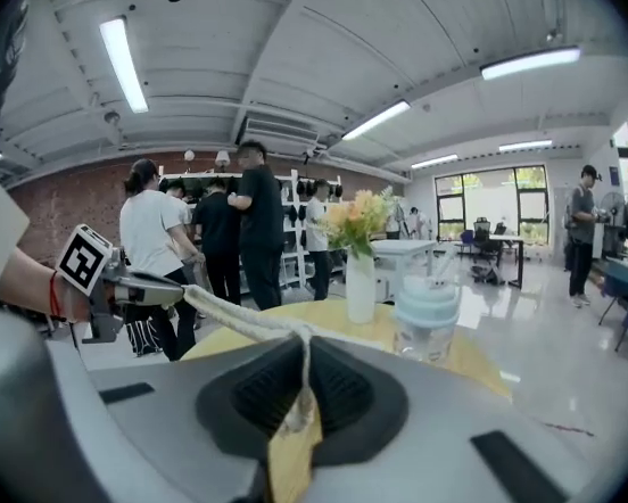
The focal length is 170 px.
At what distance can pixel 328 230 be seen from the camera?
13.74 inches

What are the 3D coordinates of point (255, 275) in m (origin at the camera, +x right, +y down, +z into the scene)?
(-0.478, 0.200, 1.346)

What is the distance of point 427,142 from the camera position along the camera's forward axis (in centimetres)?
328.5

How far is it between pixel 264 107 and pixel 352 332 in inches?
114.61

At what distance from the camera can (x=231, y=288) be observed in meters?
1.838

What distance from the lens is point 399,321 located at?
226 mm

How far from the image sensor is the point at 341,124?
278.7cm

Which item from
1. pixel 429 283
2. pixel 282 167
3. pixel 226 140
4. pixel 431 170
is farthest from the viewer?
pixel 431 170

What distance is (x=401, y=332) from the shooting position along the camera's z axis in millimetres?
223

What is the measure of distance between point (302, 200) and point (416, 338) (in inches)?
119.04

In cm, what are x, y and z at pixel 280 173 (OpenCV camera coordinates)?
(-68.6, -160.5, 330.1)

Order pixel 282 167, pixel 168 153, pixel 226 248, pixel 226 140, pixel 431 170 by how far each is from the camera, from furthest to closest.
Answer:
1. pixel 431 170
2. pixel 282 167
3. pixel 226 140
4. pixel 168 153
5. pixel 226 248

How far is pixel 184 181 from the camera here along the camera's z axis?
6.336ft

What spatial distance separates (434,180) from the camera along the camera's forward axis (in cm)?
457.1

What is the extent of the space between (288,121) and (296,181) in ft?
3.495

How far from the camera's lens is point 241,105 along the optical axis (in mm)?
1736

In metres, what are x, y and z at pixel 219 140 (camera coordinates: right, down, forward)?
(-1.766, -2.080, 2.621)

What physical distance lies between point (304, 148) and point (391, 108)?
1839 mm

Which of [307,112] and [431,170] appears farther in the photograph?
[431,170]

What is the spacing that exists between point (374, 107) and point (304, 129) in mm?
1247

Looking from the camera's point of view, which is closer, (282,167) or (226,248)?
(226,248)

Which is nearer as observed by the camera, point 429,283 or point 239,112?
point 429,283

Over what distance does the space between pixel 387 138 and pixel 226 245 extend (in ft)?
12.896
